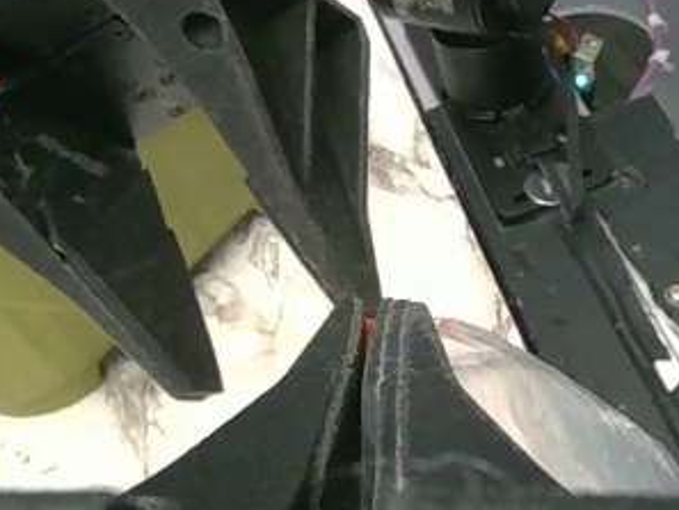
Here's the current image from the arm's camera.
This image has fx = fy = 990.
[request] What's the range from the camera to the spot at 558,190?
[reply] Seen from the camera, the spot at 558,190 lies at a depth of 21.1 inches.
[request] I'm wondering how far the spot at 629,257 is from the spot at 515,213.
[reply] The spot at 515,213 and the spot at 629,257 sit about 2.7 inches from each other.
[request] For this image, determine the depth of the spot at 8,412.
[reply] The z-distance from the camera to the spot at 8,412 is 21.5 inches.
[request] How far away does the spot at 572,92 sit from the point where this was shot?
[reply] The spot at 572,92 sits 22.6 inches from the camera.
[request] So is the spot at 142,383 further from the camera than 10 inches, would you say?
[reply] Yep
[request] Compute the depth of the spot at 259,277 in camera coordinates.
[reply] The camera is separated from the spot at 259,277 by 22.2 inches.
